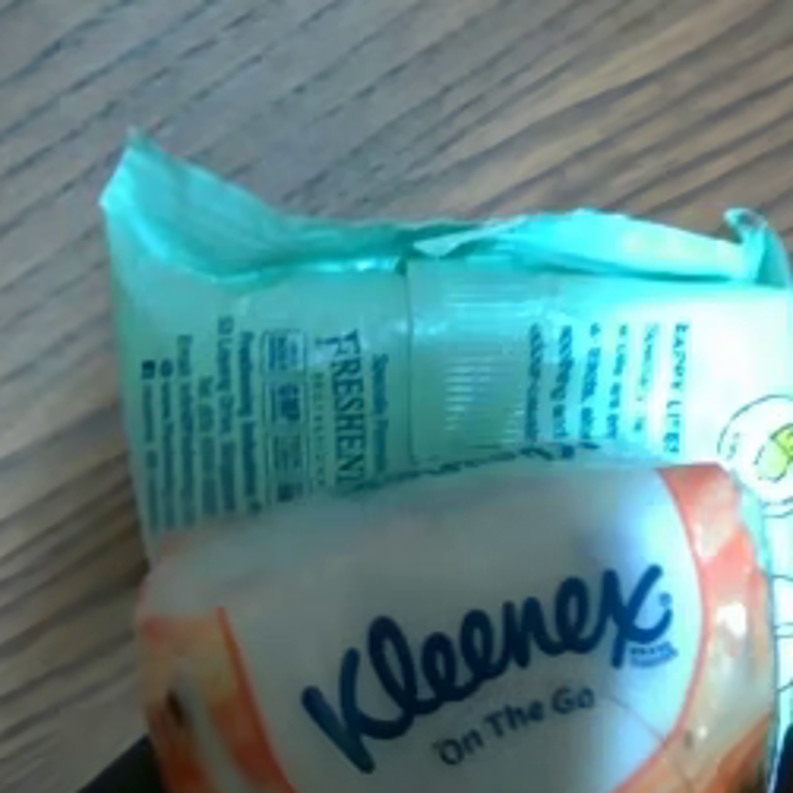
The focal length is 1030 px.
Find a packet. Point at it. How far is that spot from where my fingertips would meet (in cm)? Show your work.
Where the fingertips would meet: pixel (457, 782), depth: about 9.5 cm
Packet: pixel (459, 731), depth: about 7.4 cm
Ahead = object depth - fingertip depth = 7.4 - 9.5 = -2.1 cm
Right of the fingertips: about 0.0 cm
Down from the fingertips: about -1.1 cm
Distance = sqrt(ahead^2 + right^2 + down^2) = sqrt((-2.1)^2 + 0.0^2 + (-1.1)^2) = 2.4 cm
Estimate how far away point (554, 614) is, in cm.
7.7
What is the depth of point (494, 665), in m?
0.076
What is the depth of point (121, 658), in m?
0.202
